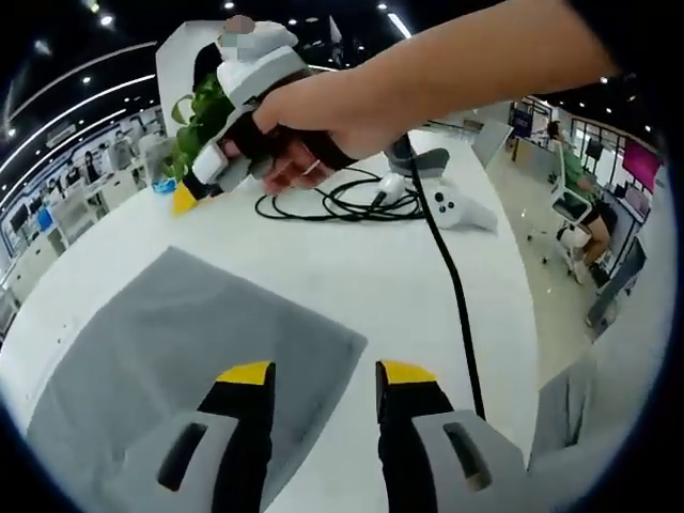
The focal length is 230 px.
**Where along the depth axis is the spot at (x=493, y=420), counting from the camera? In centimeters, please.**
I'd say 11.5 cm.

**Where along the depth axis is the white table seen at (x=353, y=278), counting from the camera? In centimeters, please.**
I'd say 25.1 cm.

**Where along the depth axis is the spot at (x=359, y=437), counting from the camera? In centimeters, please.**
I'd say 12.5 cm.

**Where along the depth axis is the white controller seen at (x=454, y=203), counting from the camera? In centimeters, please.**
I'd say 30.4 cm.

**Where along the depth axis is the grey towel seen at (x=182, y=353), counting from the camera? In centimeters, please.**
I'd say 17.4 cm.

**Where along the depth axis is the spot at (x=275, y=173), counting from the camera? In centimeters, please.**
I'd say 18.5 cm.

